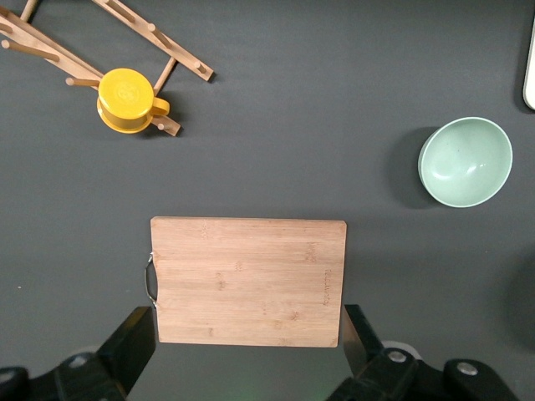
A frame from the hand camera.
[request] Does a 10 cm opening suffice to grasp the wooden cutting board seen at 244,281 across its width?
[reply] no
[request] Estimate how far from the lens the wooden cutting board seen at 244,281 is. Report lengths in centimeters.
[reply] 56.8
